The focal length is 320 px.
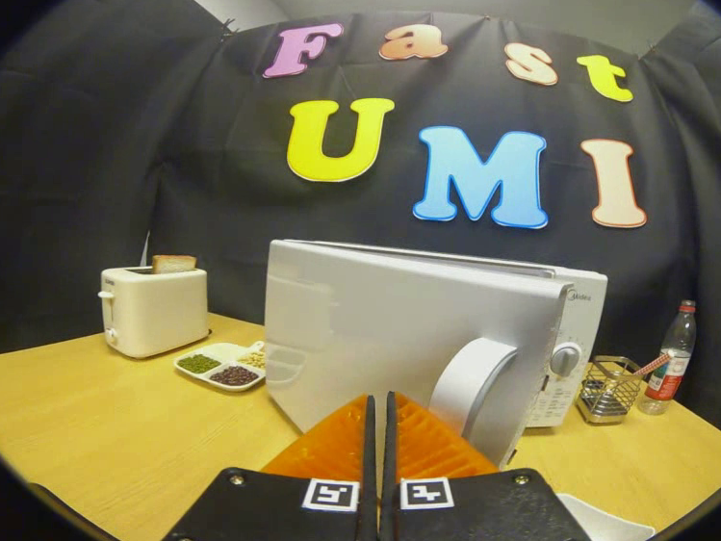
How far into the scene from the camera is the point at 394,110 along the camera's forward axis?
77.0 centimetres

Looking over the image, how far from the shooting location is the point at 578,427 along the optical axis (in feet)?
0.970

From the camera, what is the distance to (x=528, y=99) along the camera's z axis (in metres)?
0.671

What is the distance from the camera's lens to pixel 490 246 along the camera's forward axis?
686mm

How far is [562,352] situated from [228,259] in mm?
813

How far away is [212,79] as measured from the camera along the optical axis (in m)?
0.853

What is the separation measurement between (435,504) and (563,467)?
315mm

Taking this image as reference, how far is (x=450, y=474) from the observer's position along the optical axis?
0.074 meters

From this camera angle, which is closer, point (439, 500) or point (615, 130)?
point (439, 500)

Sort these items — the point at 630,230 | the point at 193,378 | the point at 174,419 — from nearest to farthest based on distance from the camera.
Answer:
the point at 174,419
the point at 193,378
the point at 630,230

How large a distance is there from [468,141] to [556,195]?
0.901ft

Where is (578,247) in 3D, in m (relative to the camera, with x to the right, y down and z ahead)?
(0.502, -0.062, 0.606)

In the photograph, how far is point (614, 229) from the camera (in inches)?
22.48

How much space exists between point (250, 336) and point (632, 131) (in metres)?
1.206

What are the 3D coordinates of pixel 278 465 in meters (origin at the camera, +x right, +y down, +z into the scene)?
(-0.028, 0.071, 0.081)

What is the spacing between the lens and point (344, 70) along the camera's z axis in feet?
2.658

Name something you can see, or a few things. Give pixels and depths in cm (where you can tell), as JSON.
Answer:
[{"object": "white microwave", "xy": [569, 337], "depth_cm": 27.8}, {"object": "wooden table", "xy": [116, 433]}, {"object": "wire basket", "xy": [609, 388]}, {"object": "white toaster", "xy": [153, 308], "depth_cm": 44.6}, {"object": "plastic bottle", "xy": [670, 366]}, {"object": "white dish", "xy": [607, 525]}]

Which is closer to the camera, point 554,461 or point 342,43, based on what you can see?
point 554,461
